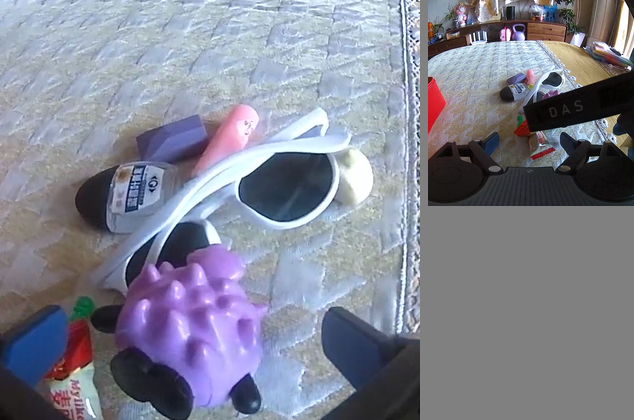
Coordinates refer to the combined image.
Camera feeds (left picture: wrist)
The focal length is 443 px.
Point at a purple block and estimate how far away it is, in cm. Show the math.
Position in the image: (174, 142)
Endpoints: (138, 154), (209, 131)
Size in pixels = √((209 − 138)² + (154 − 131)²) = 75 px
Real size ≈ 3.9 cm
Distance = focal length × real size / size in pixels = 443 × 3.9 / 75 = 23.0 cm
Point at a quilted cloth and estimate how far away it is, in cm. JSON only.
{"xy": [148, 41], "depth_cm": 31.8}
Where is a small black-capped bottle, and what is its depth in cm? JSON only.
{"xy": [130, 195], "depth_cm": 20.4}
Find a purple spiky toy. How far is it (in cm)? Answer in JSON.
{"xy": [192, 332], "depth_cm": 12.9}
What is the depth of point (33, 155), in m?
0.262
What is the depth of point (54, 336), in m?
0.115
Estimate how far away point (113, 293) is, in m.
0.193
